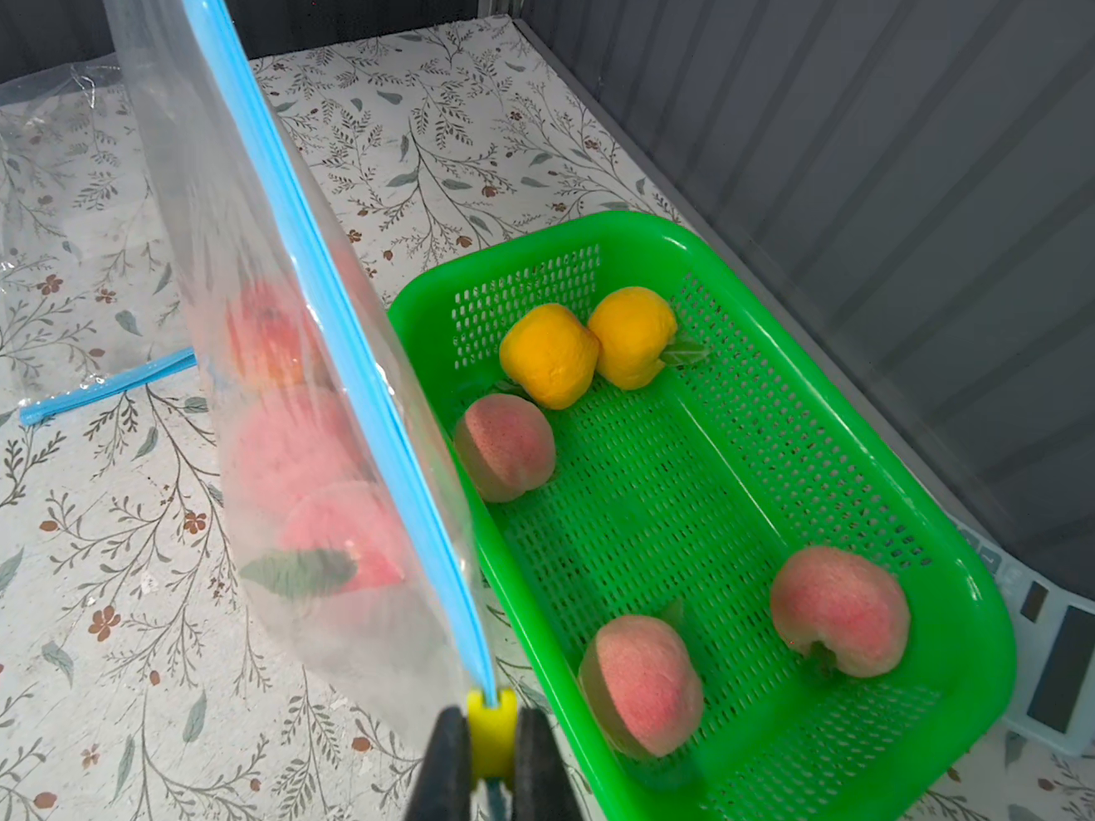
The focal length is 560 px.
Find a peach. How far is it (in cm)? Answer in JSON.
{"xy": [840, 606], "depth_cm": 33.6}
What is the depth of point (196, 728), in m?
0.330
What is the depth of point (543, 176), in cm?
59.8
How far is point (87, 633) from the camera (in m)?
0.348
